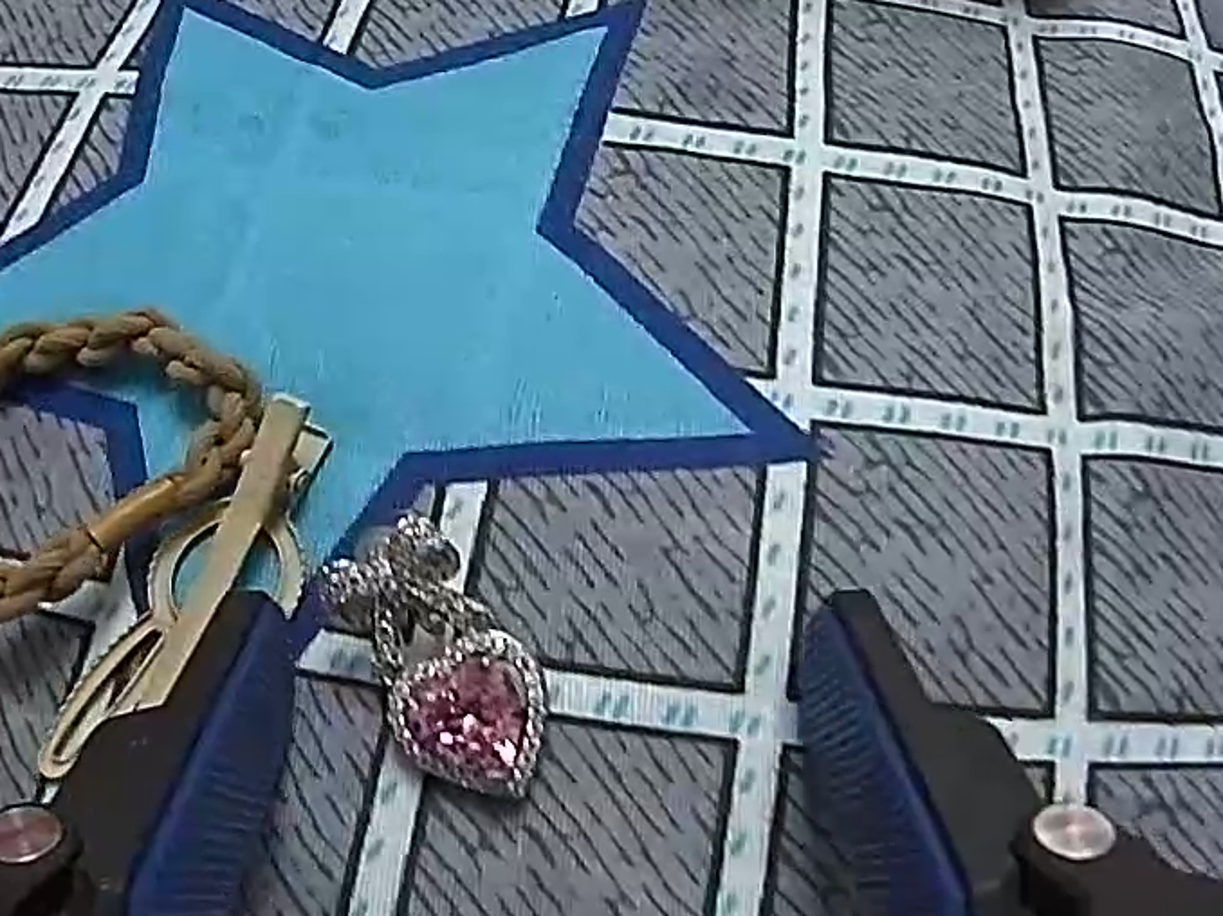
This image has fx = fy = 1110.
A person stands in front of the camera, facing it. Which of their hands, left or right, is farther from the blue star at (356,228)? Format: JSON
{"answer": "left"}
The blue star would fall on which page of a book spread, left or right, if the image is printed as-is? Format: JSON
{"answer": "left"}
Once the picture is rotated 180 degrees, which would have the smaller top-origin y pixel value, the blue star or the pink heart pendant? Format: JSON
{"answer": "the pink heart pendant"}
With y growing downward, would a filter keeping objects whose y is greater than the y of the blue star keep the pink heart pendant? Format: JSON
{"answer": "yes"}
